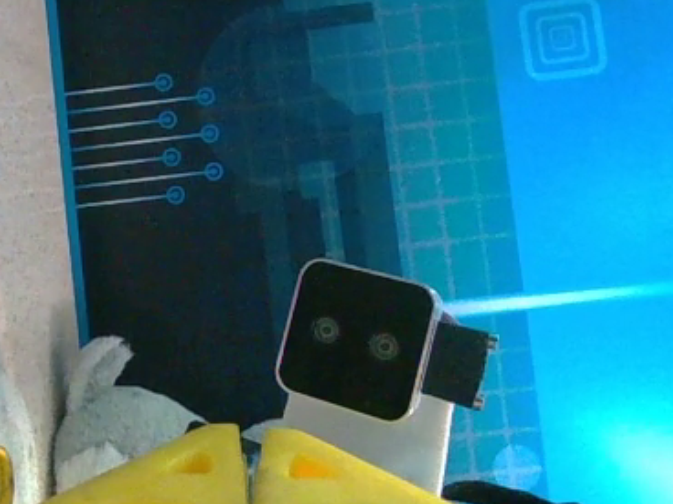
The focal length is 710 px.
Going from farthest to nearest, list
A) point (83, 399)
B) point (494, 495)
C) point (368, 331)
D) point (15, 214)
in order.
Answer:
point (83, 399) → point (15, 214) → point (494, 495) → point (368, 331)

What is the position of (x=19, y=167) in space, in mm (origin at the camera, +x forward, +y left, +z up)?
(486, 228, 61)

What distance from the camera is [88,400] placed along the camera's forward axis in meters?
0.52

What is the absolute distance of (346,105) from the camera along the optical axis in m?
0.69

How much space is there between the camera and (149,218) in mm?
670

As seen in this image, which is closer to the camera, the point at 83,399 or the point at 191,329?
the point at 83,399

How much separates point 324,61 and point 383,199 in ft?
0.48

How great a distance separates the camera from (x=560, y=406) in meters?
0.71

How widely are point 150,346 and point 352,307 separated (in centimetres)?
49.3

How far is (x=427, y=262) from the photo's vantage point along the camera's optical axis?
2.284 ft

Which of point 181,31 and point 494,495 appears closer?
point 494,495

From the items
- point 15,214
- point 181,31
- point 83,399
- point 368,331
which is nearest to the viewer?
point 368,331

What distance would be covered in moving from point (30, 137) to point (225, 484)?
506mm

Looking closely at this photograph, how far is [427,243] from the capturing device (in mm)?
696

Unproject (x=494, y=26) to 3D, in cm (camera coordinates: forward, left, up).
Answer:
(69.6, -15.0, 21.7)

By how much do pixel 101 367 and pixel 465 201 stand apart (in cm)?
37.1

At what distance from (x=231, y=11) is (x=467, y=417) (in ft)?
1.47

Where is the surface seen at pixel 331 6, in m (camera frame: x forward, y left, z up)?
(0.684, 0.005, 0.239)

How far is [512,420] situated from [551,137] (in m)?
0.27

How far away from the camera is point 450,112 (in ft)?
2.28

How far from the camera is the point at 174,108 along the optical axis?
0.67 meters

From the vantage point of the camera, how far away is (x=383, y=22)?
0.69m
